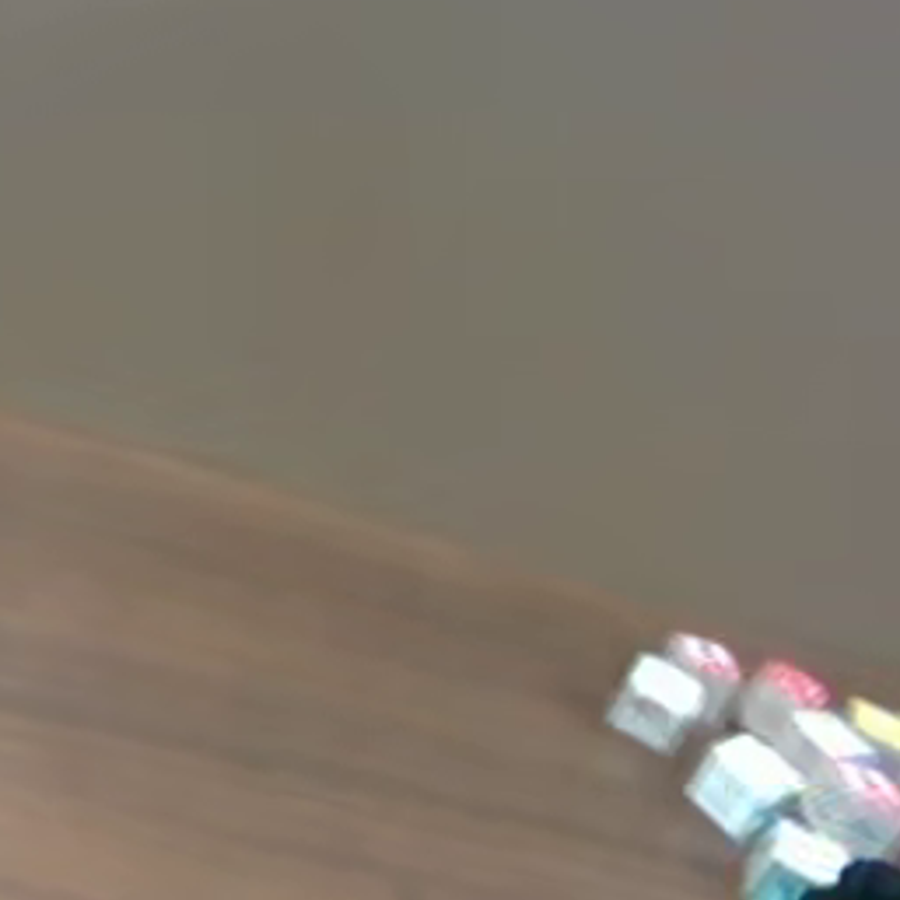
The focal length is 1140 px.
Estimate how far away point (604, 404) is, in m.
0.623
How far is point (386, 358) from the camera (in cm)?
62.1
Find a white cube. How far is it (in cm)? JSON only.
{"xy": [747, 782], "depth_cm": 49.4}
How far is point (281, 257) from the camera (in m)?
0.599
